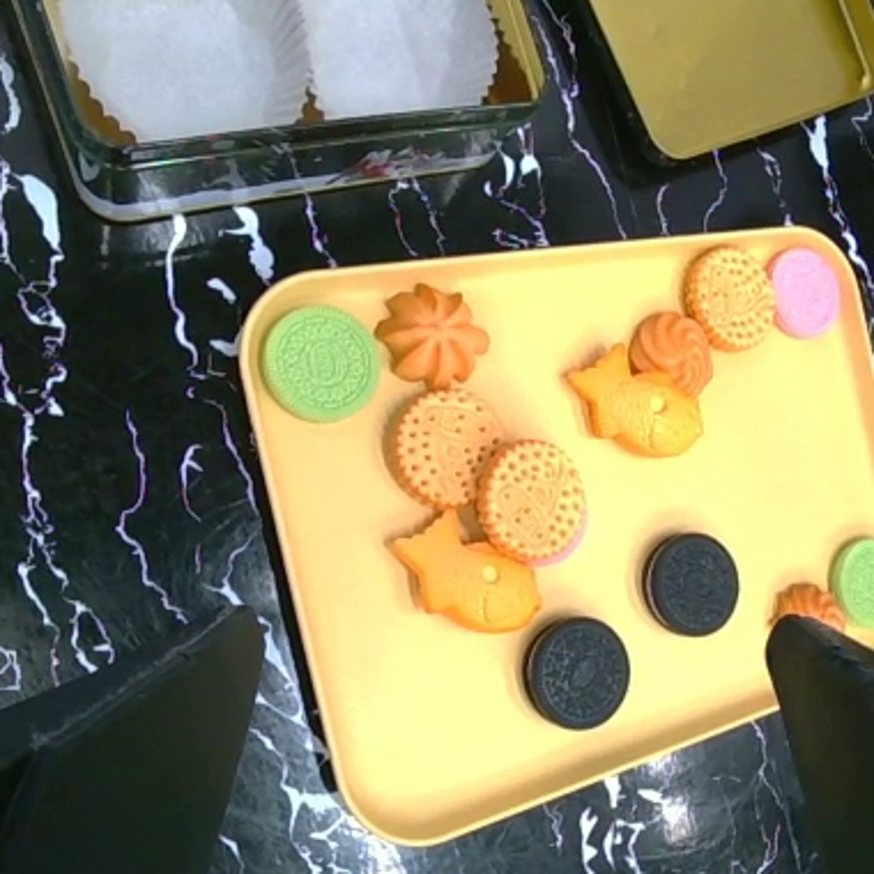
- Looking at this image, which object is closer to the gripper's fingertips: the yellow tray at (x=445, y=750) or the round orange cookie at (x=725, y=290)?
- The yellow tray
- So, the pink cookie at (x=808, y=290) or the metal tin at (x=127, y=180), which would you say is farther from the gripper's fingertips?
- The pink cookie
